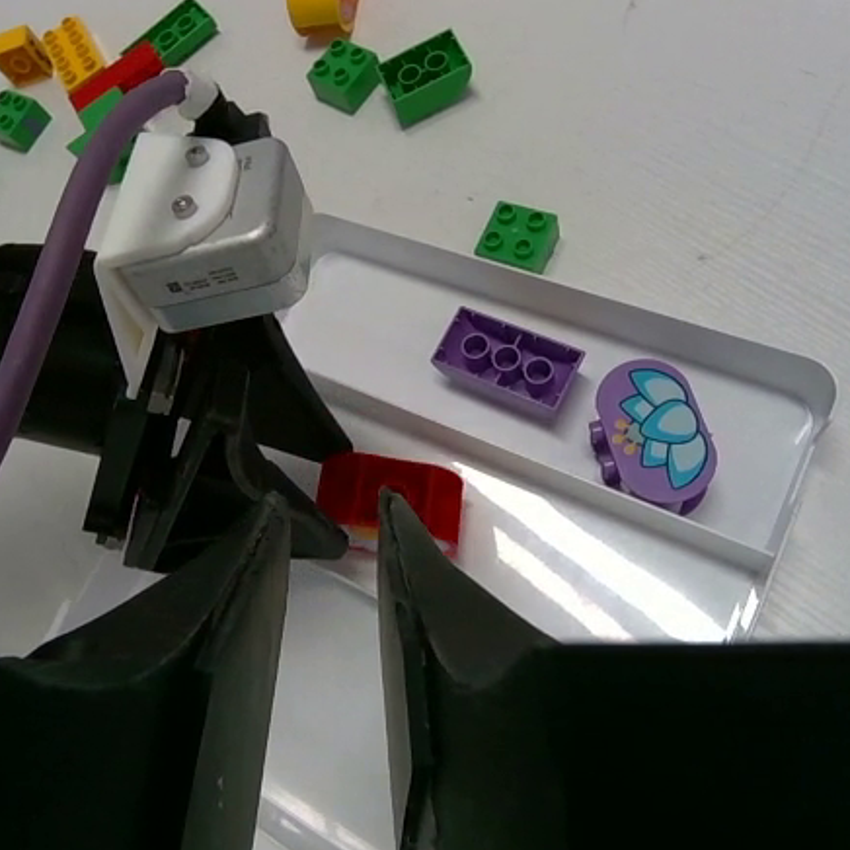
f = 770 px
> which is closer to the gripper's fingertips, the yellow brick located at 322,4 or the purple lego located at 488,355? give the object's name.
The purple lego
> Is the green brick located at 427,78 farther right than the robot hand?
Yes
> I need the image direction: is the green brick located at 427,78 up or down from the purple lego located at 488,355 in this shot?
Up
